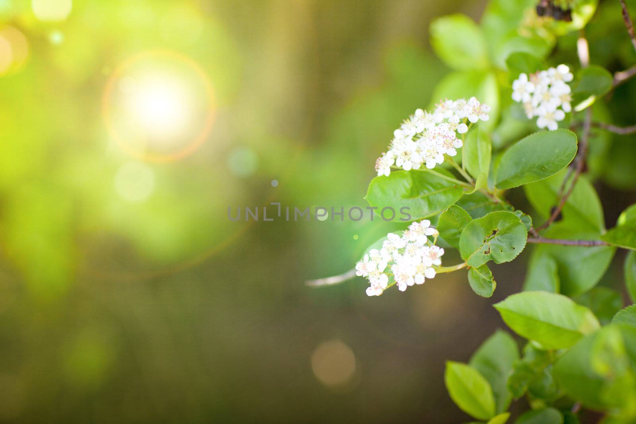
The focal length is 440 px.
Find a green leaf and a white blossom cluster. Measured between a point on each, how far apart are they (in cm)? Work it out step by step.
Green leaf: at (547, 318), depth ~ 18.4 cm
White blossom cluster: at (431, 135), depth ~ 18.6 cm
Offset across the image ~ 9.0 cm
Depth offset = 18.6 - 18.4 = 0.2 cm
Distance = sqrt(offset across the image**2 + depth offset**2) = sqrt(9.0**2 + 0.2**2) = 9.0 cm
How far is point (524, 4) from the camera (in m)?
0.275
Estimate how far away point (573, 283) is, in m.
0.233
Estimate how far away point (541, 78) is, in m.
0.214
